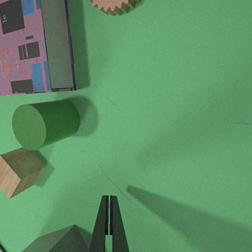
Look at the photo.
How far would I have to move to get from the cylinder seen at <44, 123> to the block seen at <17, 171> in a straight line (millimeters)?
68 millimeters

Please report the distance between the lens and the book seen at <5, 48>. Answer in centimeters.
14.2 centimeters

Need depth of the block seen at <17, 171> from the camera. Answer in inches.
6.6 inches

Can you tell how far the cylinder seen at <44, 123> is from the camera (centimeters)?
12.9 centimeters

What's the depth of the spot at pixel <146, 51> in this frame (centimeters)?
13.4 centimeters

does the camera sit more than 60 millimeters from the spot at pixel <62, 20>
yes

